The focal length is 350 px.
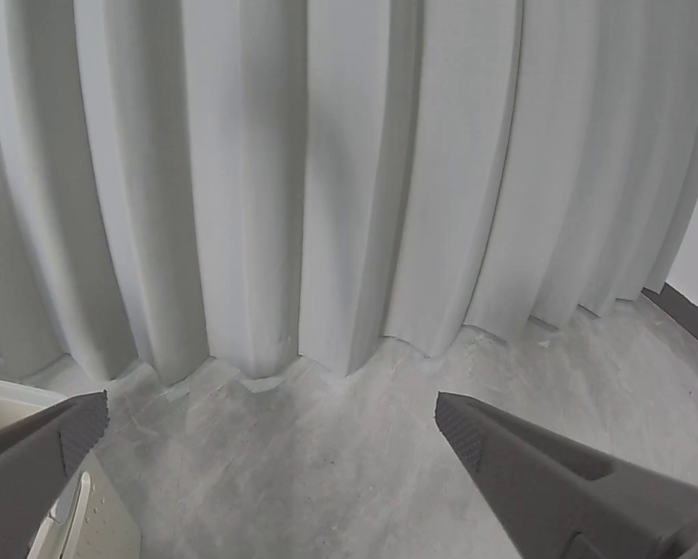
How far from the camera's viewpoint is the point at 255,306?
67.8 cm

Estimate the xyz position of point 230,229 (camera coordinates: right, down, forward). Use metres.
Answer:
(-0.206, -0.086, 0.597)

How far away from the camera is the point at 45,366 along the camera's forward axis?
67.7cm

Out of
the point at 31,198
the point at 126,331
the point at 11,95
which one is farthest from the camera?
the point at 126,331

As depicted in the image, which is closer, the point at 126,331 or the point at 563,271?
the point at 126,331

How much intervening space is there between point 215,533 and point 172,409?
29.0 centimetres

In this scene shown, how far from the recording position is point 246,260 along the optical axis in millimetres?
617

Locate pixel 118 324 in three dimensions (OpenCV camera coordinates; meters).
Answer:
(-0.499, 0.116, 0.681)

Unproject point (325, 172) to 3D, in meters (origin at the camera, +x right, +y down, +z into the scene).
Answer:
(-0.038, -0.188, 0.611)

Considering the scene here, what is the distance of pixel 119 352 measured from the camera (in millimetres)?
704

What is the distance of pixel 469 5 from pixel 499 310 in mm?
704

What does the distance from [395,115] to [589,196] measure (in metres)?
0.581

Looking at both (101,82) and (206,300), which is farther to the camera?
(206,300)

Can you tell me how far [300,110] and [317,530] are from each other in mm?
714

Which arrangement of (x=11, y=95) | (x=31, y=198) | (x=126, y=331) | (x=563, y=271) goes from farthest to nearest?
(x=563, y=271)
(x=126, y=331)
(x=31, y=198)
(x=11, y=95)

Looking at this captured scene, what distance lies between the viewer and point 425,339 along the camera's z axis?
2.937 ft

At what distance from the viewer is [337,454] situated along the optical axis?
682mm

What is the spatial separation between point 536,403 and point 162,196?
3.040 ft

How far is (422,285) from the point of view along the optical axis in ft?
2.697

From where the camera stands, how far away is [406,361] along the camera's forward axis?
91.3 centimetres

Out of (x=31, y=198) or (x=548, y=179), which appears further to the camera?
(x=548, y=179)

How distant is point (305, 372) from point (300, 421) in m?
0.139

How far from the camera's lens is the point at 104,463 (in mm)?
558
